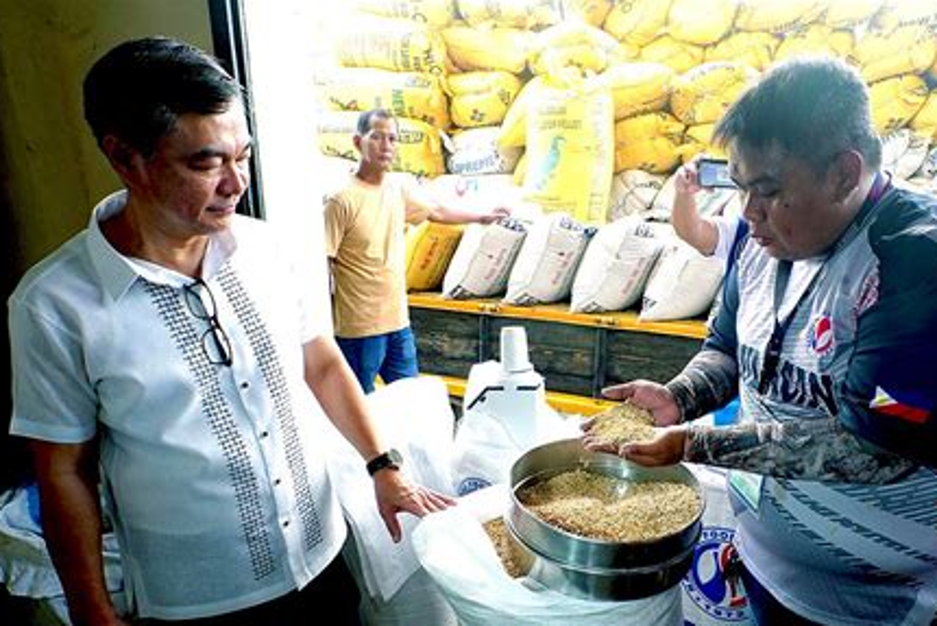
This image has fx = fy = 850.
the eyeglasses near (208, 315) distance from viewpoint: 1.22 m.
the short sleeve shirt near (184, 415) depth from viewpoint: 1.19 m.
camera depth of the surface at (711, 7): 2.95 m.
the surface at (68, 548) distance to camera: 1.19 m.
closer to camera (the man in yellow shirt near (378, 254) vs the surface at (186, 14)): The surface at (186, 14).
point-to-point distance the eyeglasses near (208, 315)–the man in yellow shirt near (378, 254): 1.63 m.
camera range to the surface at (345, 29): 3.42 m.
